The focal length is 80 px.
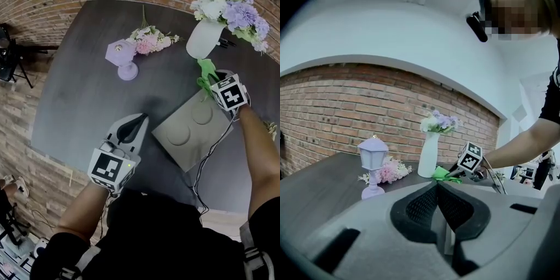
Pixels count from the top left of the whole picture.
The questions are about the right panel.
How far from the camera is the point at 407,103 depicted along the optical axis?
23.20 inches

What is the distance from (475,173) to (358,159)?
0.625 meters

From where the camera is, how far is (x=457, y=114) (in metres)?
0.692

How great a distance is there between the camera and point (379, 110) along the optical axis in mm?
552

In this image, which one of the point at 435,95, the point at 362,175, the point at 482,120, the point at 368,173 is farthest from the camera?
the point at 482,120

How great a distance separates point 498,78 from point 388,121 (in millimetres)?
1432

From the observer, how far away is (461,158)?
25.6 centimetres

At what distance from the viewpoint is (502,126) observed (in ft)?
2.639

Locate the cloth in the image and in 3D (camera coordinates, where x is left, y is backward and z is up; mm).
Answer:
[444, 174], at (-113, -359, -162)

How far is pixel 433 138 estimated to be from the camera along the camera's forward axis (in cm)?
40.8

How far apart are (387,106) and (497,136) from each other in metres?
1.384

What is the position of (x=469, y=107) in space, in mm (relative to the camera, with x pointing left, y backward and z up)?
(-505, -719, 342)

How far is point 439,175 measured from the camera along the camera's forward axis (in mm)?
367

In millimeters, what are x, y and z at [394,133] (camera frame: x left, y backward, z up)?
(182, -589, 48)

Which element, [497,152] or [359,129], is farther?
[359,129]

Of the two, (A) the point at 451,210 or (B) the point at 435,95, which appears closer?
(A) the point at 451,210

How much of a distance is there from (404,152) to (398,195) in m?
0.555

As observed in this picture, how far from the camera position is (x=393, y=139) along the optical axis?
59.1 cm
